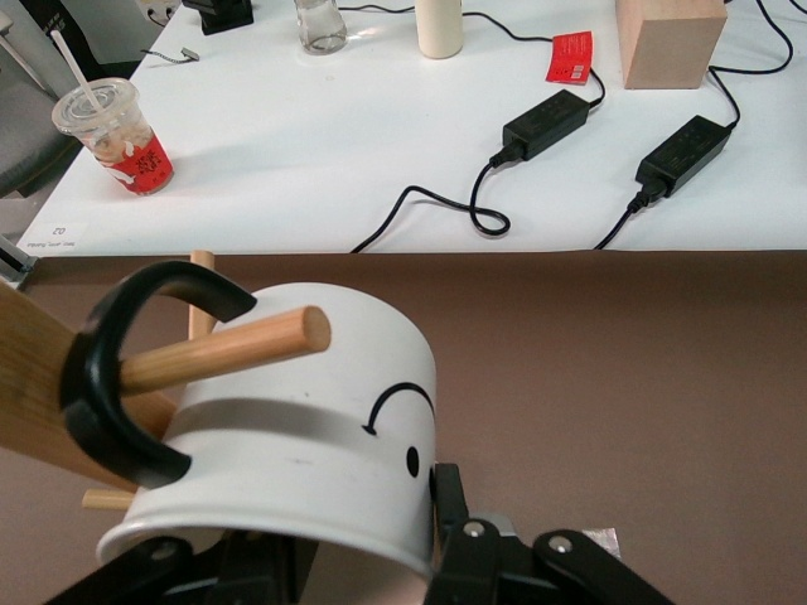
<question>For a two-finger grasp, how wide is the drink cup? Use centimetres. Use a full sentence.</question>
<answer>Measured across, the drink cup comes to 8.5 cm.</answer>
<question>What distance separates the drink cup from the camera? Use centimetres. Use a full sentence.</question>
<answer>The drink cup sits 57.6 cm from the camera.</answer>
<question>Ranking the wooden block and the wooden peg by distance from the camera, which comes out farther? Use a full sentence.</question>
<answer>Of the wooden block and the wooden peg, the one sitting further away is the wooden block.</answer>
